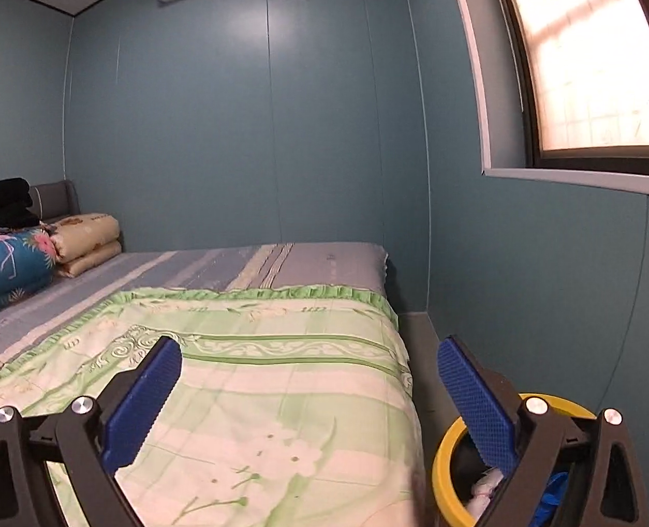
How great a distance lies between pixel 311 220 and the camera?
1809mm

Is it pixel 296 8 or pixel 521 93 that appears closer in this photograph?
pixel 521 93

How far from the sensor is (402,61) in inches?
58.71

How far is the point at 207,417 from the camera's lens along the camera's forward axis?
467mm

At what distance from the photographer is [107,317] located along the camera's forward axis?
2.716 feet

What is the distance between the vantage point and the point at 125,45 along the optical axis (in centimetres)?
157.6

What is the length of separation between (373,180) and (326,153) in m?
0.300

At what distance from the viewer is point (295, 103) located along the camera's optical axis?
1630 mm

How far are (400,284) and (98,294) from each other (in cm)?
161.7

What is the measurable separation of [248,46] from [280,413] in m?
1.918

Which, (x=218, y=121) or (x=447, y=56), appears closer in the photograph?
(x=447, y=56)

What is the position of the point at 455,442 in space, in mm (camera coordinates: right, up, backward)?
(169, -232, -338)

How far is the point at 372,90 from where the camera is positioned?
156.4 cm

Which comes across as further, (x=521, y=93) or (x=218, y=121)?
(x=218, y=121)

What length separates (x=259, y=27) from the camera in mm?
1506

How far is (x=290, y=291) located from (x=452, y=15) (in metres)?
1.181

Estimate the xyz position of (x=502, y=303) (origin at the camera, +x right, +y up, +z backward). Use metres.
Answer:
(0.509, -0.120, -0.804)

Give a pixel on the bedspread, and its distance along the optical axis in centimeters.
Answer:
[260, 377], 56.8 centimeters
